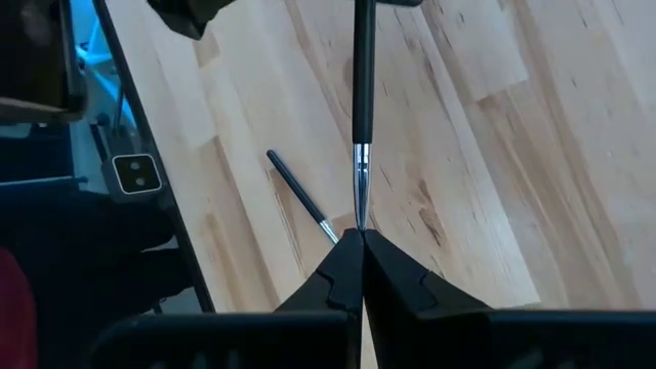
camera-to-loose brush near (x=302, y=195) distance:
29.9 centimeters
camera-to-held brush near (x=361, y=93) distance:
10.0 centimeters
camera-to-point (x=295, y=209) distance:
30.7 centimeters
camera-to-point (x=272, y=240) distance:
32.4 centimeters
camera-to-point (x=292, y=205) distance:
30.8 centimeters
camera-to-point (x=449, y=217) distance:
24.6 centimeters
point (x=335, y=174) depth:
28.4 centimeters
